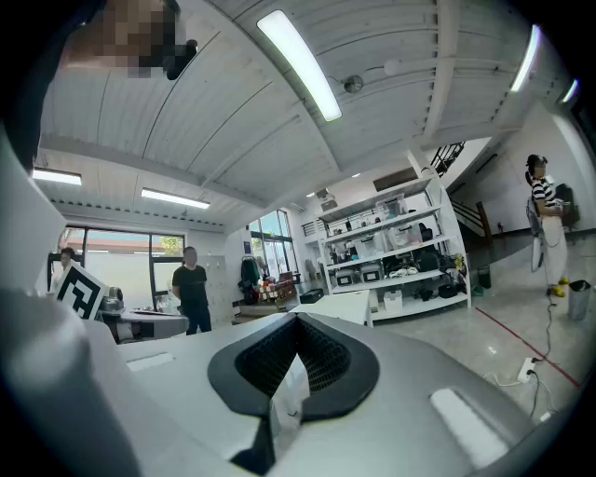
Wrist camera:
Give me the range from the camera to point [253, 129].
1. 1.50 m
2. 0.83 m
1
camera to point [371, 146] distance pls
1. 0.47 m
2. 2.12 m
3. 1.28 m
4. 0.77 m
2
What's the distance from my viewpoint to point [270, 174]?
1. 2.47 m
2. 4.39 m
1
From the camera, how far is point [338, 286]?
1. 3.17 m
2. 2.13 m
2
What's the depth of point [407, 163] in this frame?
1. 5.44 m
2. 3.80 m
1
